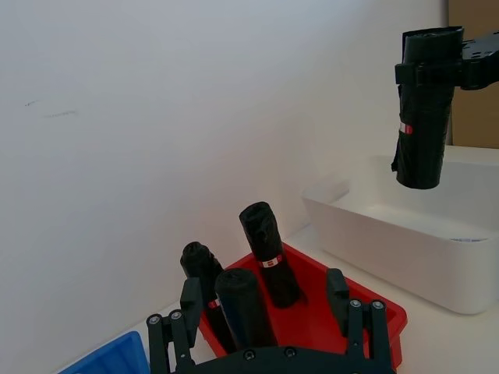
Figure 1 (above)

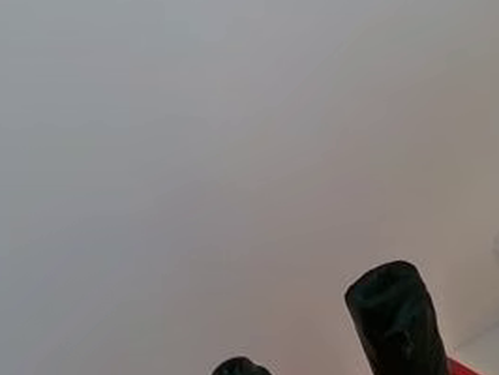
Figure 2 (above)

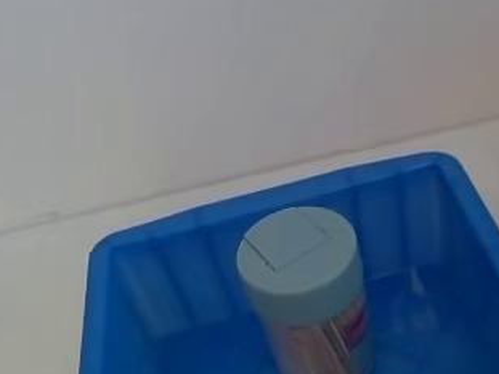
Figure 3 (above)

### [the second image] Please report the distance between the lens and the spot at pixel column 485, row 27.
57 centimetres

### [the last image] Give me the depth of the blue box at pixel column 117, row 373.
26 centimetres

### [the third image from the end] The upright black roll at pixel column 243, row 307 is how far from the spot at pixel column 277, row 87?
41 centimetres

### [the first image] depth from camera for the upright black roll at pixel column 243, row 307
28 centimetres

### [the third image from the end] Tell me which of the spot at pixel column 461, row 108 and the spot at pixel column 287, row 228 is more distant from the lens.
the spot at pixel column 461, row 108

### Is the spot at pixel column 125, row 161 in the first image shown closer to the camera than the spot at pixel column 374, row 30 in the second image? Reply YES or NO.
YES

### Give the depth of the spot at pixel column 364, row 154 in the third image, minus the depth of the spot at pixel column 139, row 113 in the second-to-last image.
-7 centimetres

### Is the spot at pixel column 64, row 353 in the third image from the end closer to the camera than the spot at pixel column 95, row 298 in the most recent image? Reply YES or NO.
NO

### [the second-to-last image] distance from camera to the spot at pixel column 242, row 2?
51 centimetres

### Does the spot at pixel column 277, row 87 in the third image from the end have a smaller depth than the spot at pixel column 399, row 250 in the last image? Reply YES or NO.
NO

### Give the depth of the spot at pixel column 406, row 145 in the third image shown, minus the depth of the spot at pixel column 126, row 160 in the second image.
-7 centimetres

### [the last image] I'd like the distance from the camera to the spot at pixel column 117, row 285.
29 centimetres

